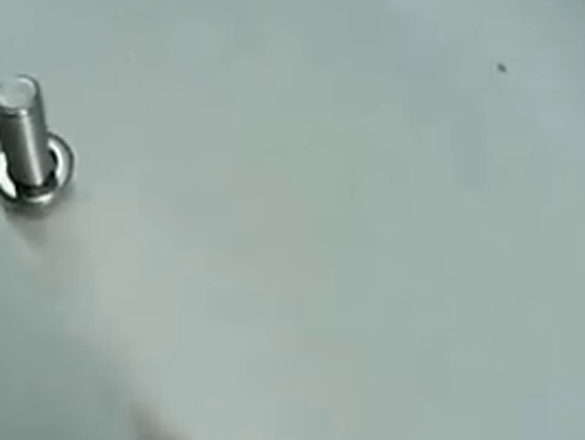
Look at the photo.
the spot at (119, 405) depth (from camera):
161 mm.
sensor-to-spot at (7, 144) distance:
145 mm.
the spot at (172, 97) distance to camera:
232 mm.
